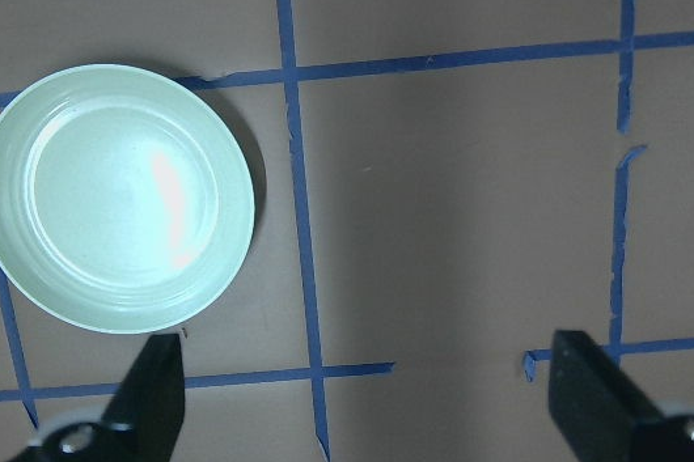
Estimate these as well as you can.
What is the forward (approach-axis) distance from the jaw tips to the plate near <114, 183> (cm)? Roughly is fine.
~29 cm.
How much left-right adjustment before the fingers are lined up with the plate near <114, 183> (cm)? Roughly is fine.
Left: 17 cm.
